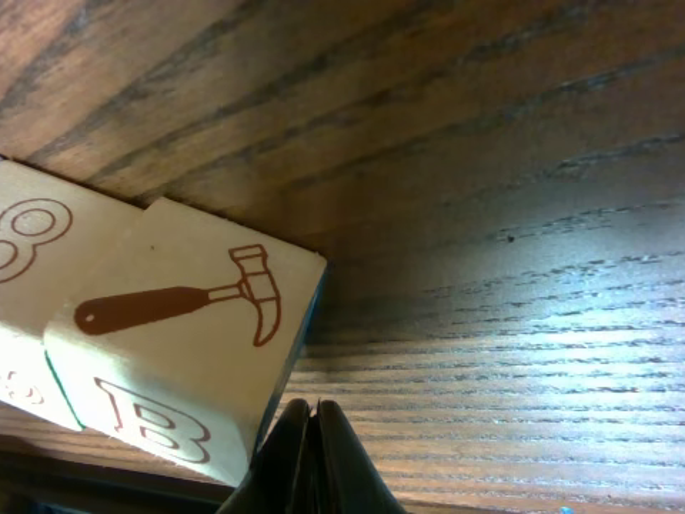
Q: If I'm looking through this camera, how far away is the hammer block? Reply in plain English.
A: It's roughly 6.7 centimeters from the lens.
Q: Quick check: width of the hammer block? Reply in plain English.
A: About 3.2 centimeters, judging by the image.
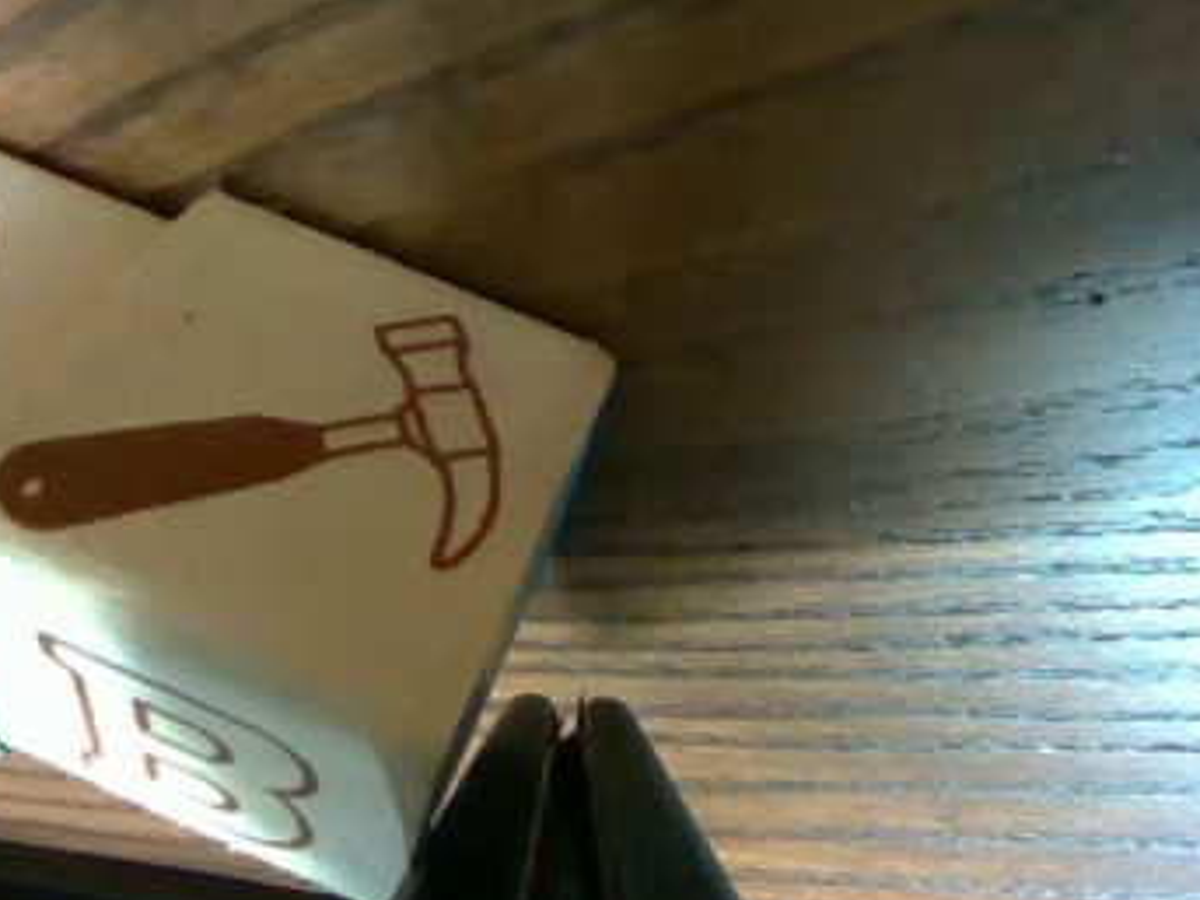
Q: If I'm looking through this camera, how far away is the hammer block? Reply in plain English.
A: It's roughly 6.7 centimeters from the lens.
